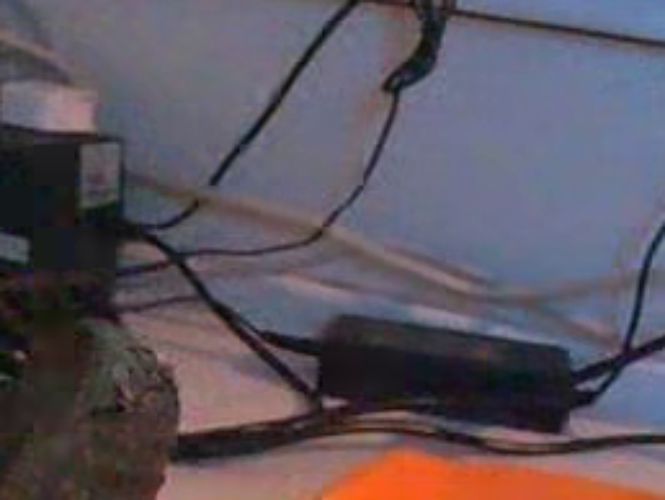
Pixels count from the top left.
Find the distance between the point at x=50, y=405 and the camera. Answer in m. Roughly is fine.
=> Roughly 0.08m.
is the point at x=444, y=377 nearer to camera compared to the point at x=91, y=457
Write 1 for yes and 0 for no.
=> 0
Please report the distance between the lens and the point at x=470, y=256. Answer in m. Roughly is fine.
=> Roughly 0.57m.
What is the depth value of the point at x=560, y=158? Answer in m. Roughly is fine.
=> Roughly 0.54m.
